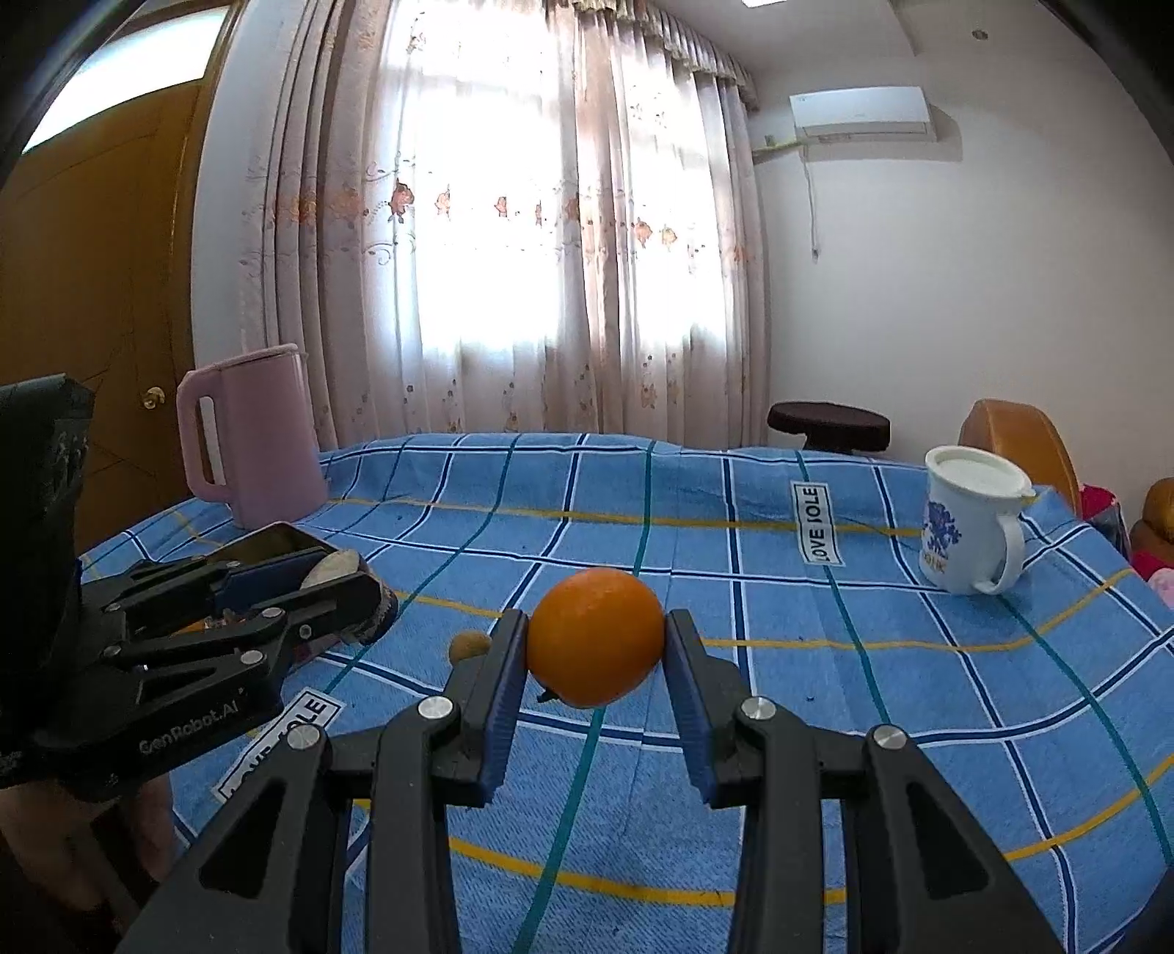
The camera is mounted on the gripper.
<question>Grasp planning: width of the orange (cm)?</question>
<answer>3.3</answer>
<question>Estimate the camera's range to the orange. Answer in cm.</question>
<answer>10.6</answer>
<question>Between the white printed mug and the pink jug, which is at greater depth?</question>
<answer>pink jug</answer>
